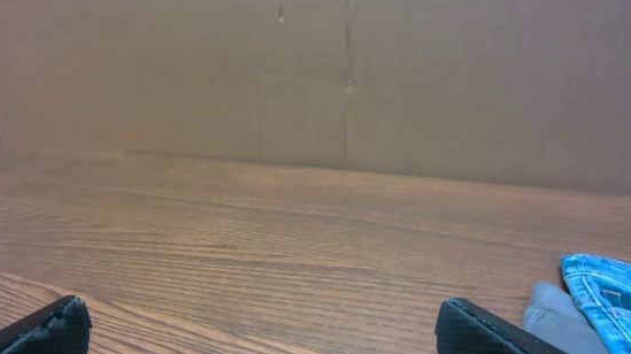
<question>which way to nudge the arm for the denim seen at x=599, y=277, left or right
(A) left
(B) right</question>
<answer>B</answer>
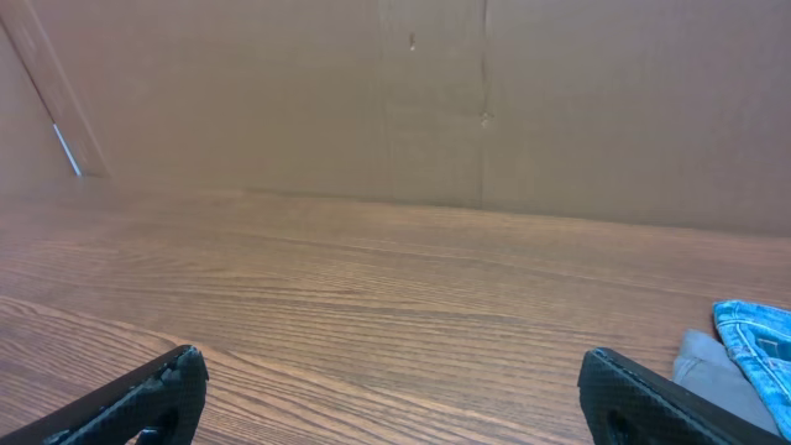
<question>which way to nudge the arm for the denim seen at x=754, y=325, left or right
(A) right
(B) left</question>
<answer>A</answer>
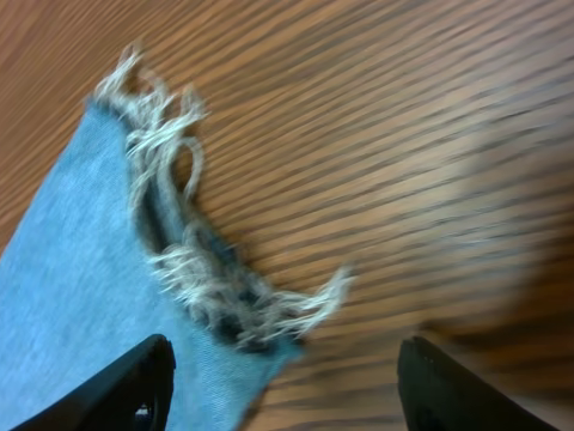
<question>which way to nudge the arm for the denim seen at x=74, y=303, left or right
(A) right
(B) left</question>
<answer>B</answer>
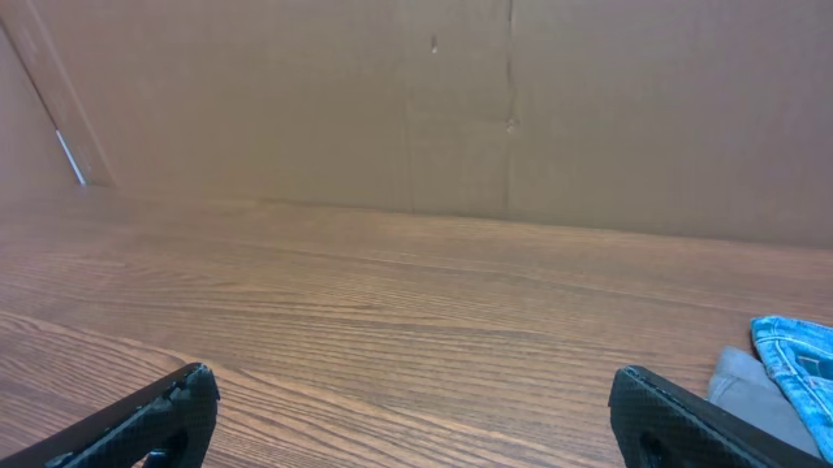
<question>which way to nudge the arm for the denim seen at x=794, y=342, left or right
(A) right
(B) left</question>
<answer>A</answer>
